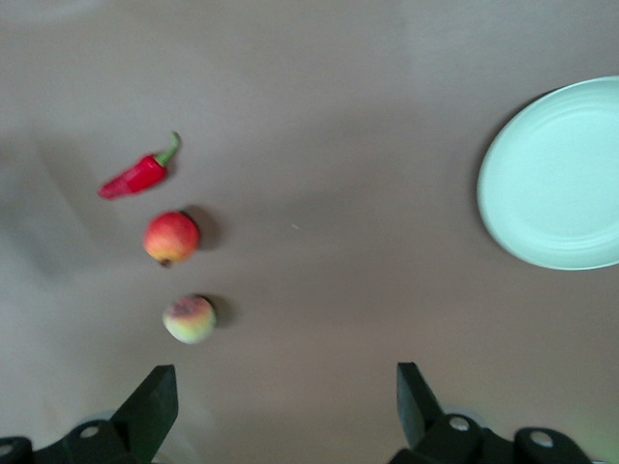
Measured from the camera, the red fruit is 54.6 centimeters away.
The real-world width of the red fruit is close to 7.8 centimeters.
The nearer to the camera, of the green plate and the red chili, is the green plate.
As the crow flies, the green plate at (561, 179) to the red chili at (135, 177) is 57.1 centimeters.
